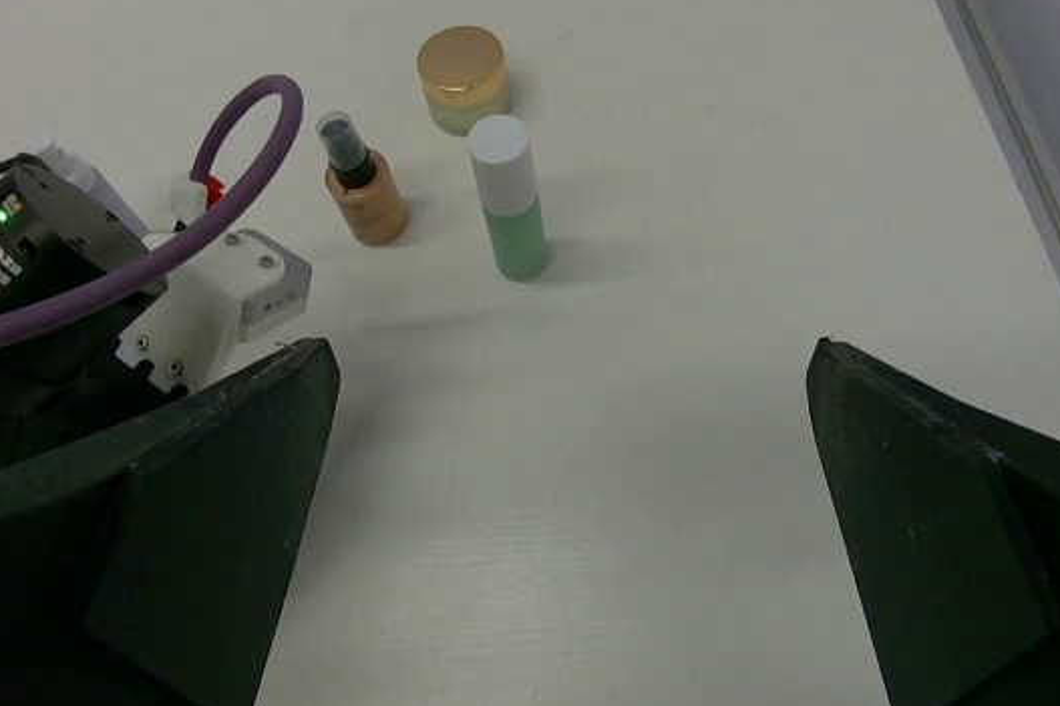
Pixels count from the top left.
Query: If the picture loses rows of pixels from its top, does the gold-lidded jar outlast the tan bottle @ (361, 184)?
Result: No
Query: Which side edge of the image, right or left, would the tan bottle @ (361, 184) reach if pushed sideways along the longest route out?
Result: Right
Query: Turn the image a quarter turn anticlockwise: which of the gold-lidded jar or the tan bottle @ (361, 184) is then nearer the left-hand edge?
Result: The gold-lidded jar
Query: Suppose the planner mirrors the frame horizontally. Which side, left or right, holds the tan bottle @ (361, 184)?
Result: Right
